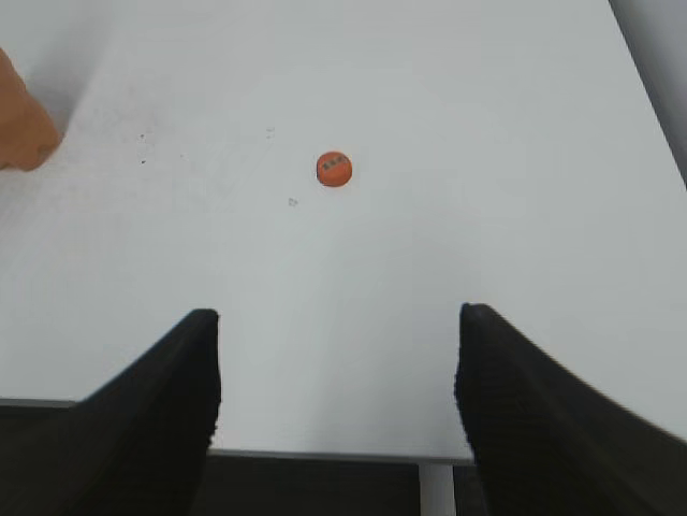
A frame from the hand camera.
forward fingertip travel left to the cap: 30 cm
